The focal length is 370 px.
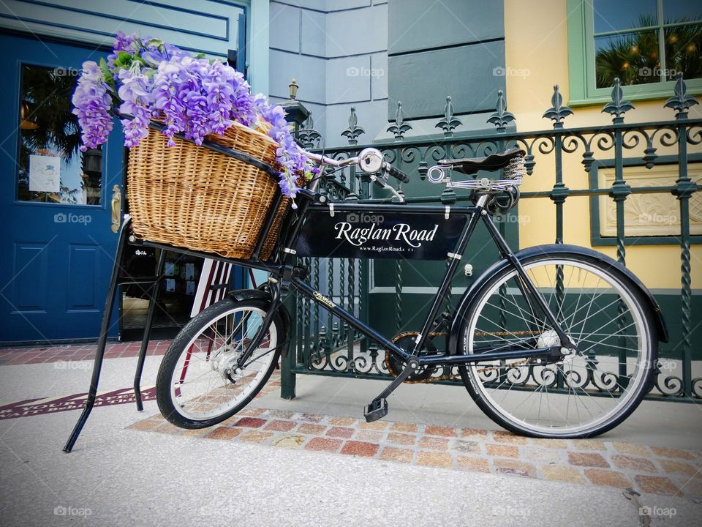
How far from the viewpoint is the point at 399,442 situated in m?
1.73

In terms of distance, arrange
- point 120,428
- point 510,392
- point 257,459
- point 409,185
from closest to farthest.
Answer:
point 257,459 < point 120,428 < point 510,392 < point 409,185

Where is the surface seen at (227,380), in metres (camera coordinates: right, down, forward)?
(-0.63, 0.60, 1.88)

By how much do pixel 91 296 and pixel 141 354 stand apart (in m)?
2.59

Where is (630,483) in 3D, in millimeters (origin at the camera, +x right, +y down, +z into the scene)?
(1039, 816, 1377)

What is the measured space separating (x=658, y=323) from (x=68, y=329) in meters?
4.96

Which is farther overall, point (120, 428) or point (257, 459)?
point (120, 428)

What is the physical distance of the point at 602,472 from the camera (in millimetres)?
1460

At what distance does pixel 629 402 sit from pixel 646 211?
2657 millimetres

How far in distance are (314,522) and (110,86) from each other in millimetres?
1816

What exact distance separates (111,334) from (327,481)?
12.0 ft

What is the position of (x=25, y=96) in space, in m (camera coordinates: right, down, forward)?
(-3.50, -1.79, 3.99)

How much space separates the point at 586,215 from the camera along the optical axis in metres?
3.69

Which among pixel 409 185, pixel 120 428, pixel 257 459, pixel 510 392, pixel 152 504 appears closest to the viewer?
pixel 152 504

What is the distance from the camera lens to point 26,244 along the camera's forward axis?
3848 millimetres

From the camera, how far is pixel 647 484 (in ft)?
4.51

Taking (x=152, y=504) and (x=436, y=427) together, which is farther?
(x=436, y=427)

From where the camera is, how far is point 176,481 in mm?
1402

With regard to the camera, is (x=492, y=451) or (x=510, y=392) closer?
(x=492, y=451)

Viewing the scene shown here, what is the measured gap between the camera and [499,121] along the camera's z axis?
6.95ft

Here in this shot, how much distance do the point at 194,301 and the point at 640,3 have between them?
5168 millimetres

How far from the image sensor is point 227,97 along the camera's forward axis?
4.71ft

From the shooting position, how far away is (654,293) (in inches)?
130
